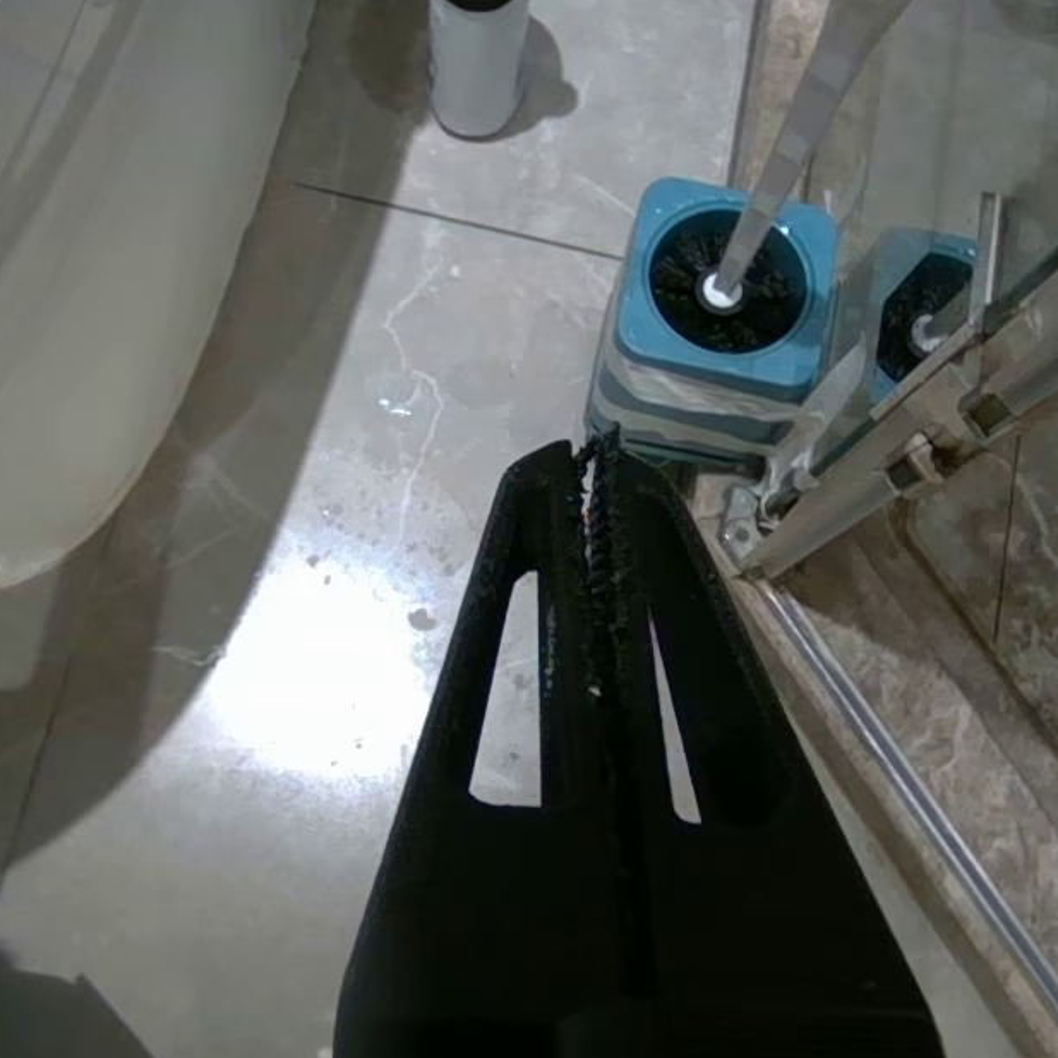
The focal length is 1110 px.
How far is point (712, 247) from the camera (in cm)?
54.1
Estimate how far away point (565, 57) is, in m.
0.73
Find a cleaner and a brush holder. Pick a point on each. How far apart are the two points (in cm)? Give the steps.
Cleaner: at (479, 16), depth ~ 60.5 cm
Brush holder: at (727, 318), depth ~ 52.8 cm
Gap across the image ~ 21.5 cm
Depth gap = 60.5 - 52.8 = 7.7 cm
Distance = sqrt(gap across the image**2 + depth gap**2) = sqrt(21.5**2 + 7.7**2) = 22.8 cm
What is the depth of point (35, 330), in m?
0.45
